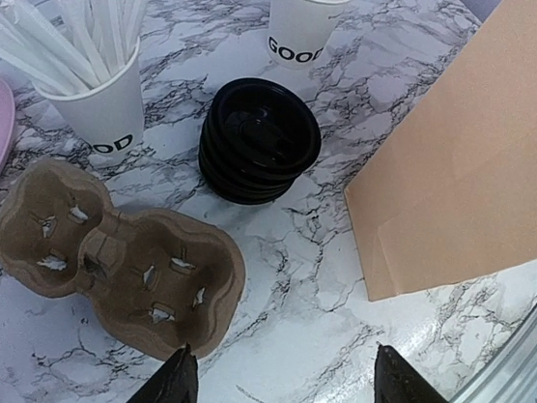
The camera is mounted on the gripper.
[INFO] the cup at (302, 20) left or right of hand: right
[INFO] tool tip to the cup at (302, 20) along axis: 27 cm
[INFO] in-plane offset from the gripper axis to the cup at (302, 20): 2 cm right / 12 cm up
